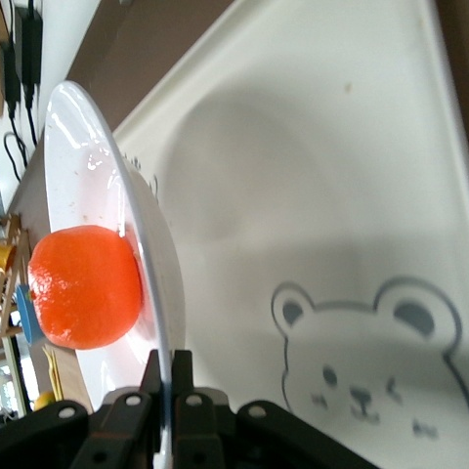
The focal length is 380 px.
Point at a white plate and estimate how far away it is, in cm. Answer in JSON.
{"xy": [95, 188], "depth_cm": 23.3}
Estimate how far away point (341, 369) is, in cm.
18.2
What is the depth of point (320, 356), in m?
0.191
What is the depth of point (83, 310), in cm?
19.2
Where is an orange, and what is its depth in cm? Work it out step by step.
Position in the image: (84, 277)
Opposite edges: (73, 228), (97, 347)
Apparent size = √((97 − 73)² + (347 − 228)²) = 121 px
Real size ≈ 6.5 cm
Depth = focal length × real size / apparent size = 380 × 6.5 / 121 = 20.4 cm
